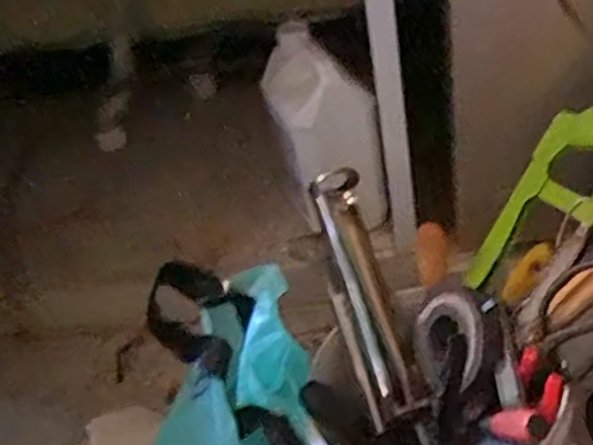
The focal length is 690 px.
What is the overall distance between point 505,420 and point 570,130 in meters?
0.277

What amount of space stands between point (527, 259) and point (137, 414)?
18.45 inches

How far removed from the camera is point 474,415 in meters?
0.572

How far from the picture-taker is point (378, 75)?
0.795m

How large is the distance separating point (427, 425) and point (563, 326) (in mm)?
148

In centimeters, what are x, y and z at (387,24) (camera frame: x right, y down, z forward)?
(10.1, -21.2, 75.2)

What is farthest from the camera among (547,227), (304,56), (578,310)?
(304,56)

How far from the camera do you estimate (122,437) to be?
764mm

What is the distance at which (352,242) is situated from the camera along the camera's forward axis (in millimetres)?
674

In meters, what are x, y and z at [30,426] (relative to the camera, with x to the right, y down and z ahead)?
(-0.287, 0.227, 0.803)

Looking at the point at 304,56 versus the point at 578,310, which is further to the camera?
the point at 304,56

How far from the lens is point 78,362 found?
0.862 m

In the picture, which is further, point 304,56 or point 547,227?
point 304,56

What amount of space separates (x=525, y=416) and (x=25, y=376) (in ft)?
1.970

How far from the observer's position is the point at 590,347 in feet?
1.717

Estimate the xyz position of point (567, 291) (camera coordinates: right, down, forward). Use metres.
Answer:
(0.224, 0.057, 0.540)

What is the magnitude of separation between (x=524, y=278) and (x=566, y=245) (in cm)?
4.9

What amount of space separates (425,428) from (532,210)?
222 millimetres

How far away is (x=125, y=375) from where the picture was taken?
858 mm

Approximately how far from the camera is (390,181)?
915 mm

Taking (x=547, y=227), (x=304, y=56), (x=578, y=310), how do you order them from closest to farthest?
1. (x=578, y=310)
2. (x=547, y=227)
3. (x=304, y=56)

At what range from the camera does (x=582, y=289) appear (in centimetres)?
53.0
